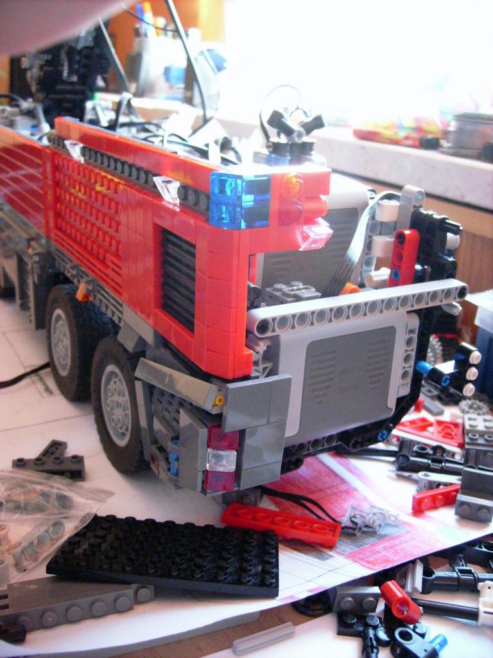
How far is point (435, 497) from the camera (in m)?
0.268
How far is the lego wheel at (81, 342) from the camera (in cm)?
34.8
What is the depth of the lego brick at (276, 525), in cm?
25.4
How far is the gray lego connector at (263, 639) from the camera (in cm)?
22.2
